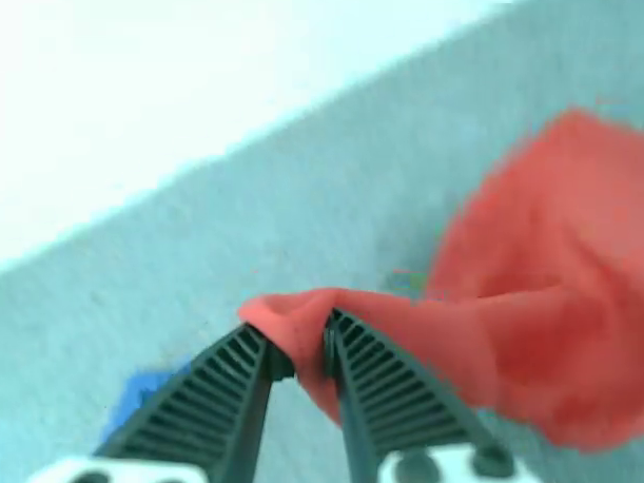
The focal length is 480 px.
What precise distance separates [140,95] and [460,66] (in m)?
0.30

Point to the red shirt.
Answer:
[537,302]

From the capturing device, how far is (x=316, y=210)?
40.3cm

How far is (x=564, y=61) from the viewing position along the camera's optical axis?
1.330 feet

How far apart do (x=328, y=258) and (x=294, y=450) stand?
143mm

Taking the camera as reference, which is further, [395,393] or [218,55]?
[218,55]

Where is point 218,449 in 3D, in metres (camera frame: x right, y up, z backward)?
(-0.018, -0.036, -0.084)

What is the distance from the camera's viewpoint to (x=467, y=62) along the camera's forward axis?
0.42 meters

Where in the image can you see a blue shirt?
(145, 392)

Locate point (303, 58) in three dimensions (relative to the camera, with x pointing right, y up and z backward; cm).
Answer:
(-1.8, 17.8, -46.5)

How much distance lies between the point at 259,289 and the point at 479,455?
0.33 m

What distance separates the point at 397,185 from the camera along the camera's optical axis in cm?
39.5

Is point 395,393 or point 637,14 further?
point 637,14

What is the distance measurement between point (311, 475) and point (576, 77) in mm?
373

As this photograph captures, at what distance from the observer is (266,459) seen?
1.131 ft

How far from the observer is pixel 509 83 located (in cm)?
40.7

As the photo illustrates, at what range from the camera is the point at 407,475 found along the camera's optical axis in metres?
0.07

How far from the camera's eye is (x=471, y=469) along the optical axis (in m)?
0.07
